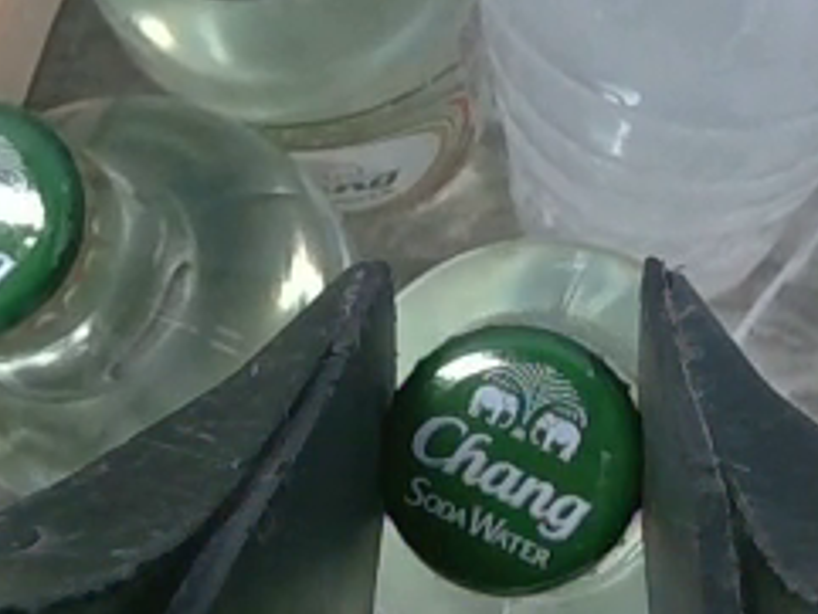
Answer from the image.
<question>Could you tell me the width of the shiny cap at <510, 432>?</question>
<answer>17 millimetres</answer>
